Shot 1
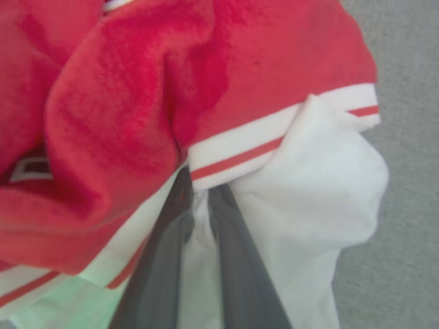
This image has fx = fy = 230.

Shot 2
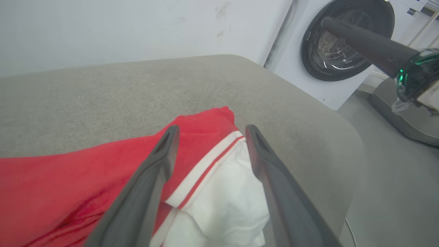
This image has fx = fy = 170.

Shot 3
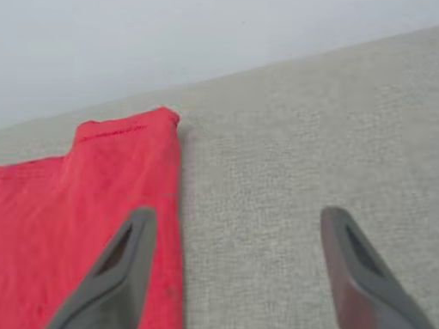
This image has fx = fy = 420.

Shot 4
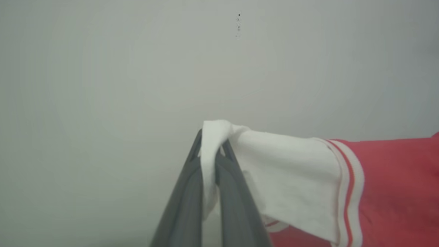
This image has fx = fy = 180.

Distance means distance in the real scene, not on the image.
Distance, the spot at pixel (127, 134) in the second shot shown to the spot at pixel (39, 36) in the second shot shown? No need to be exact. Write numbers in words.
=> Four hundred twenty-two millimetres
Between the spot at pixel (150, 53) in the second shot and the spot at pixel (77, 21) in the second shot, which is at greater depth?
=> The spot at pixel (150, 53) in the second shot
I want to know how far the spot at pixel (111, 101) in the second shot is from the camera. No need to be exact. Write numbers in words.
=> Two hundred thirty millimetres
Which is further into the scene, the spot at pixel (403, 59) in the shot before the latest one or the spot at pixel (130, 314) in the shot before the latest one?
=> The spot at pixel (403, 59) in the shot before the latest one
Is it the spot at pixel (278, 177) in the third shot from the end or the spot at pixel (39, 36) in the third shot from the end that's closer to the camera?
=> The spot at pixel (278, 177) in the third shot from the end
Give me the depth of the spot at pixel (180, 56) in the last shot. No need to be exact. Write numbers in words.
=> Four hundred twenty-seven millimetres
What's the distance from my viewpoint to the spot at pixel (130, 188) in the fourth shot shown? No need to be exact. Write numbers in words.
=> Five hundred fourteen millimetres
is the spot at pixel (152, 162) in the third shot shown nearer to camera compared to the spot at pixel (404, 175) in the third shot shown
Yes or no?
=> No
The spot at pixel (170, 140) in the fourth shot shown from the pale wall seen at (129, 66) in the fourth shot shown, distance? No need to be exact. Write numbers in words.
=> Two hundred six millimetres
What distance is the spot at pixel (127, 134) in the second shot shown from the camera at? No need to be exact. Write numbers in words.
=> Two hundred millimetres
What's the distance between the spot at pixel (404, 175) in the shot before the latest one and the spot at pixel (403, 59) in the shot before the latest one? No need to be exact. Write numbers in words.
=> One hundred thirty-seven millimetres
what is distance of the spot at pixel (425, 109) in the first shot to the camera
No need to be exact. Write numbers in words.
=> One hundred nine millimetres
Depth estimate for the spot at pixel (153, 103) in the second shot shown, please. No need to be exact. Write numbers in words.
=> Two hundred fifty millimetres
